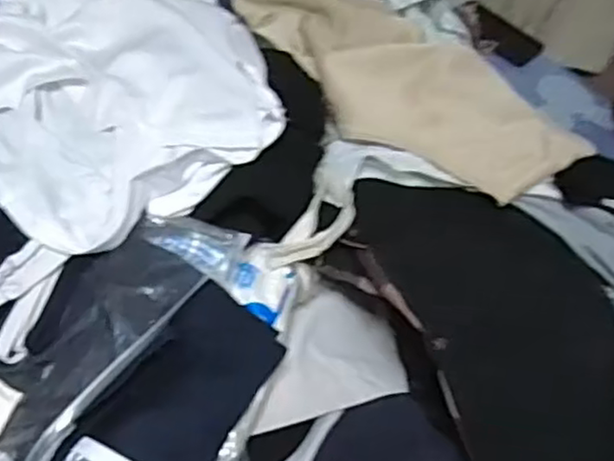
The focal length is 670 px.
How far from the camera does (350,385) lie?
27.91 inches

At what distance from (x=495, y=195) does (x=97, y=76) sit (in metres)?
0.43

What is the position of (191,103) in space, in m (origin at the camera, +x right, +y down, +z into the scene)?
(-0.117, -0.124, 0.667)

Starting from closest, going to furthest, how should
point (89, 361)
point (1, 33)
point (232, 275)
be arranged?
point (89, 361) → point (232, 275) → point (1, 33)

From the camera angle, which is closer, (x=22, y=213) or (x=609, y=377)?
(x=22, y=213)

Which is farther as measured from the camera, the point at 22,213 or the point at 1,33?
the point at 1,33

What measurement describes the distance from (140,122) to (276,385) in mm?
299

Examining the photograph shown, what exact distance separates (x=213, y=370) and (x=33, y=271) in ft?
0.63

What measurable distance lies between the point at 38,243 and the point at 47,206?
41 millimetres

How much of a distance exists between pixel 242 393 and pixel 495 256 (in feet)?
1.14

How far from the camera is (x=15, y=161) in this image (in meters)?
0.63

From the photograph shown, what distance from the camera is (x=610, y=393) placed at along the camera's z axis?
2.534 feet

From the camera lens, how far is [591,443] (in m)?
0.77

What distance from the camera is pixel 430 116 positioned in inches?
32.07

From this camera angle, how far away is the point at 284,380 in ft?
2.17

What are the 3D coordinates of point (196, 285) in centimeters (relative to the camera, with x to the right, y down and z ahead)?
(-10.0, 4.9, 58.9)

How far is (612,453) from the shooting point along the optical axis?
76.2 cm

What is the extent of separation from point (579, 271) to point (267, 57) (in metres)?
0.40

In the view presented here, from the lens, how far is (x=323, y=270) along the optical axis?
0.69 m

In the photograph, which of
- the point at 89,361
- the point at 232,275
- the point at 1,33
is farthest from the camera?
the point at 1,33

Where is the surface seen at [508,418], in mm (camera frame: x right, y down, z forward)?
(214, 212, 793)

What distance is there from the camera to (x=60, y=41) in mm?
748
